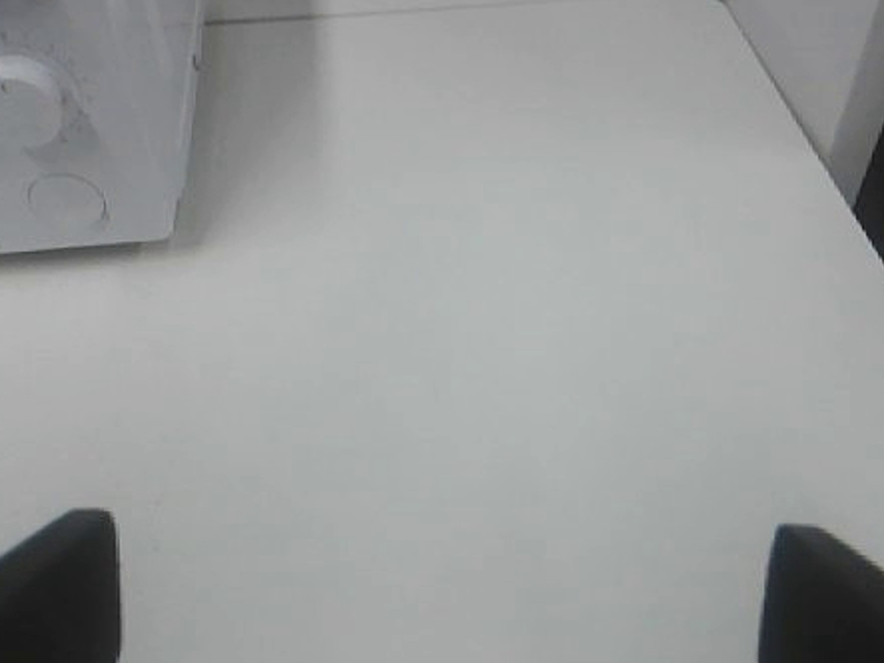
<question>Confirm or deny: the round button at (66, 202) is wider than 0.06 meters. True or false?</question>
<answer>False.</answer>
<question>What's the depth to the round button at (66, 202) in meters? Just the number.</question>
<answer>0.492</answer>
